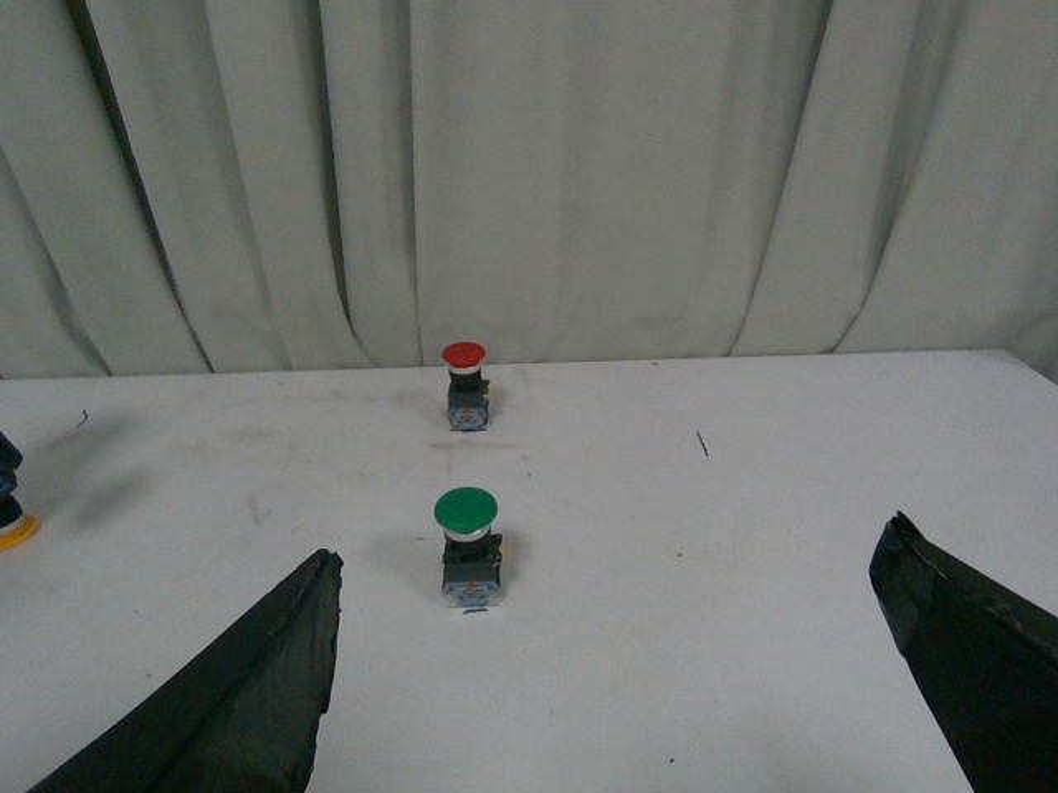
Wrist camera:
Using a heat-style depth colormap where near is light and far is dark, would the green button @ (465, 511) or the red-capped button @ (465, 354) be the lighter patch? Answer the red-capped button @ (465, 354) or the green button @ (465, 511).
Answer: The green button
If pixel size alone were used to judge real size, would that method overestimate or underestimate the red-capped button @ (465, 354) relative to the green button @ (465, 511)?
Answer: Underestimate
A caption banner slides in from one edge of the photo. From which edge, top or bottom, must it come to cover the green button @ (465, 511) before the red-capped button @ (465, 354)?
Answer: Bottom
